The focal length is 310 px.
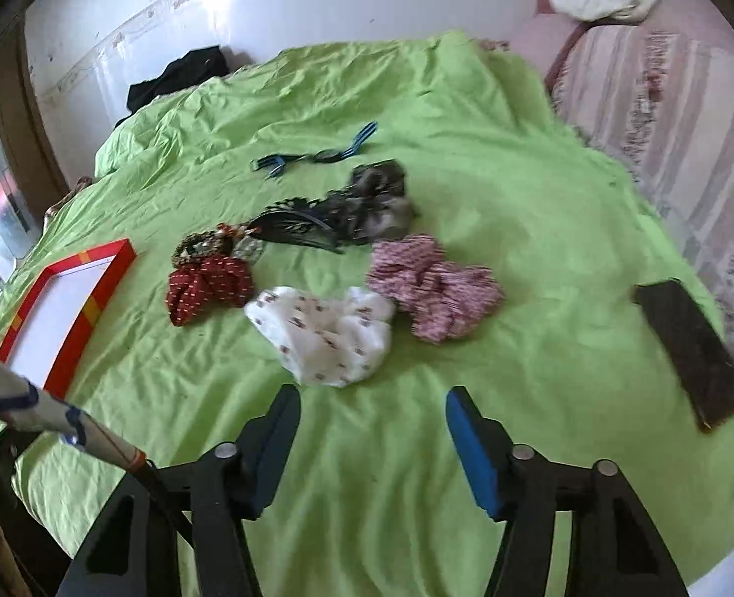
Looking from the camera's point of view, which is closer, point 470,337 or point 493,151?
point 470,337

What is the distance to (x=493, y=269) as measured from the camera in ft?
0.810

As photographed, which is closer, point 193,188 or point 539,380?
point 539,380

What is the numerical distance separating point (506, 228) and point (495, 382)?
17.5cm

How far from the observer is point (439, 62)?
42.7 cm

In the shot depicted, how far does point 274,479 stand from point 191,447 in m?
0.128

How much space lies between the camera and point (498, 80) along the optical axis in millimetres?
408

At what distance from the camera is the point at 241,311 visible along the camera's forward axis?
9.85 inches

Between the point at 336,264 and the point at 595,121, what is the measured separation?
497 millimetres

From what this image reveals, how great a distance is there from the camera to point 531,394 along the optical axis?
6.44 inches

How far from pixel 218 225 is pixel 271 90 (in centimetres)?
36.5

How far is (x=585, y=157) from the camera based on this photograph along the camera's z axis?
14.13 inches

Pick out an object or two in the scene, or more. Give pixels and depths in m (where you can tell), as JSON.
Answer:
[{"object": "dark flat case", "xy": [691, 351]}, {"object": "blue striped band", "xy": [313, 157]}, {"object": "pink checked scrunchie", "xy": [433, 286], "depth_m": 0.204}, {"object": "black comb clip", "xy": [298, 226], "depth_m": 0.301}, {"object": "white scrunchie", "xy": [328, 336], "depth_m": 0.181}, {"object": "grey scrunchie", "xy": [378, 202], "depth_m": 0.271}]

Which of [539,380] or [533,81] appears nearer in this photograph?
[539,380]

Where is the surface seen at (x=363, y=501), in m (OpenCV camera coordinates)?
(-0.002, 0.107, 0.136)

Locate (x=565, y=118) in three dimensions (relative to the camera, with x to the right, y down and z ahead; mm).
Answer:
(372, -347, 414)

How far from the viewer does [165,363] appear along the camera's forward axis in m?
0.216

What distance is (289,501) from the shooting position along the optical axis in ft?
0.452
